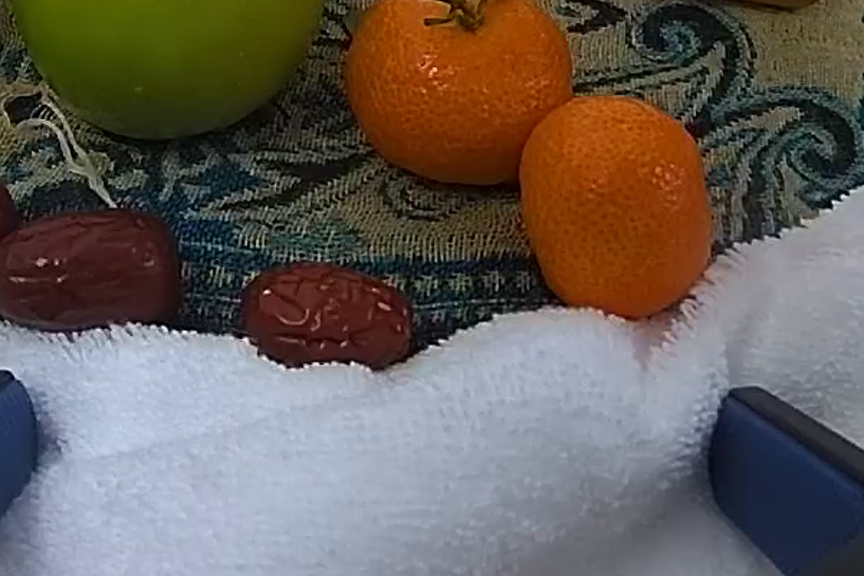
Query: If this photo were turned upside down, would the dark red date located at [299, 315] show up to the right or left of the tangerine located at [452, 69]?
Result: Right
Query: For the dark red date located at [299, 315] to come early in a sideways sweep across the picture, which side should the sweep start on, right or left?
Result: Left
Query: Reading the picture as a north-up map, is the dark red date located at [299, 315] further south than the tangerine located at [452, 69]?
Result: Yes
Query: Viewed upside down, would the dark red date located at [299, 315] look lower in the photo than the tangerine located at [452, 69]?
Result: No
